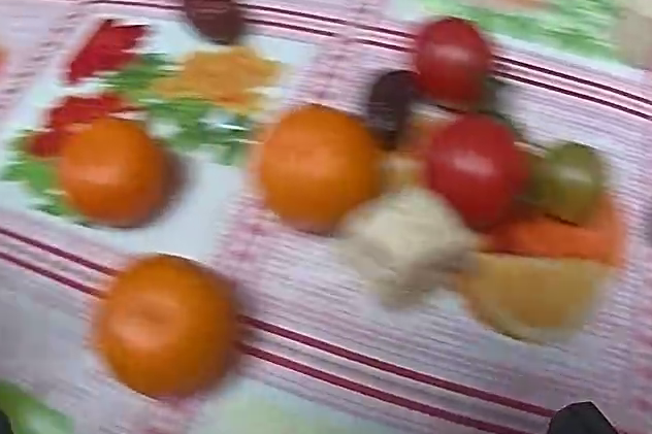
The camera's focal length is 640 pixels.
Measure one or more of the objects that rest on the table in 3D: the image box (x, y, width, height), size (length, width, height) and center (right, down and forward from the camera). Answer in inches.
beige food chunk: [338, 187, 138, 120], [1.1, 0.8, 1.1], [0.8, 0.4, 6.5] in
green cherry tomato: [534, 142, 74, 83], [0.8, 0.7, 0.8], [2.8, -0.3, 7.0] in

